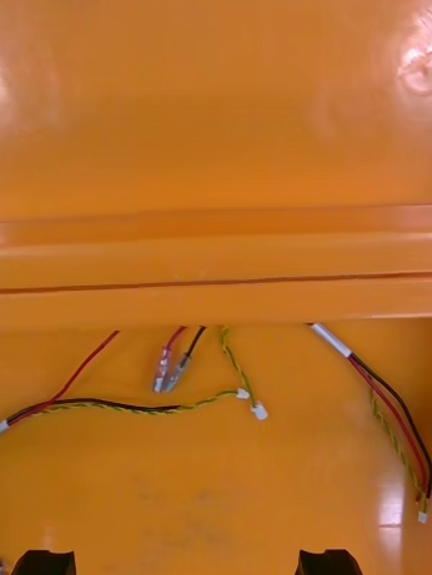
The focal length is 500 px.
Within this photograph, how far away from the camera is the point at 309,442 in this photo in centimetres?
25.7

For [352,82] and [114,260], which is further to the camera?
[352,82]

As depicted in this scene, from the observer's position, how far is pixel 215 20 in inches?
8.43

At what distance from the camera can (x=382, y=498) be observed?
26.6cm

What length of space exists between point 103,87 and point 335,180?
4.35 inches

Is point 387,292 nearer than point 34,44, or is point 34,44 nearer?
point 387,292

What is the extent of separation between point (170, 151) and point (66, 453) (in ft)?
0.53

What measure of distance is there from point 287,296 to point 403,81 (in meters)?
0.12

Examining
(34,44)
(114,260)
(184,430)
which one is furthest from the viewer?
(184,430)

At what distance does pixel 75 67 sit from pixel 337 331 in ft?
0.56

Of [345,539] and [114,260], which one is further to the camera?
[345,539]

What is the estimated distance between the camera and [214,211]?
0.756ft

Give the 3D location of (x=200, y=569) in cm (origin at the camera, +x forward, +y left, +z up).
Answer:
(27.1, 0.9, -16.2)

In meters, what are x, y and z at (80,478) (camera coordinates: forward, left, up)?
(0.255, 0.073, -0.103)

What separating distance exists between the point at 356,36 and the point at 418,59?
1.14 inches

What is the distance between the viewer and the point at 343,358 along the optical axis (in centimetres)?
24.9

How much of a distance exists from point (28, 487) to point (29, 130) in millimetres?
182

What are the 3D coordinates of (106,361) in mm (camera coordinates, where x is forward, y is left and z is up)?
(242, 55, -37)

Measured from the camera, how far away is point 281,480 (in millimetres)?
261

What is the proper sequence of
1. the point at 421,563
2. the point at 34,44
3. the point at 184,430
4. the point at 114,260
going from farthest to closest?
the point at 421,563, the point at 184,430, the point at 34,44, the point at 114,260

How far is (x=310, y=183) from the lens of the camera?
23.1 centimetres

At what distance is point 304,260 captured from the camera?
6.81 inches

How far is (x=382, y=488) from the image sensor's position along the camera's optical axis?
26.5cm
